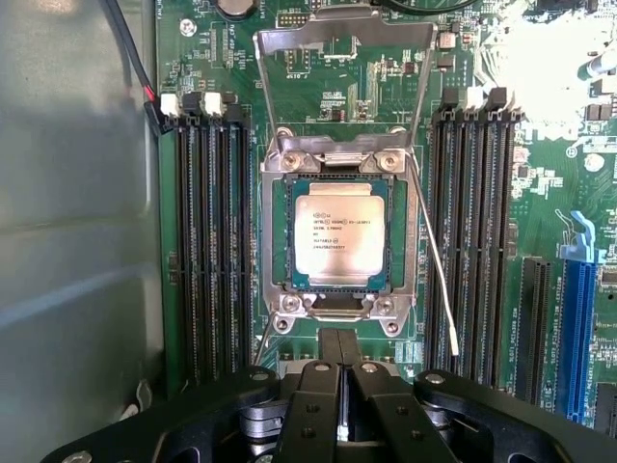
Work out whether the socket at [272, 241] or the grey case wall at [77, 241] is the more distant one.
the socket
how far away is the cpu at [340, 235] from the camera in this shot
(Unit: mm)
184 millimeters
Tell me the distance from the camera to pixel [260, 394]. (Unit: mm)
98 millimeters
Distance of pixel [306, 65] from the lens, in mm?
184 millimeters
Could you check if pixel [120, 61] is closer to the camera than 330 millimeters?
yes
Which sits closer to the camera, pixel [42, 114] or pixel [492, 335], in this frame?
pixel [42, 114]
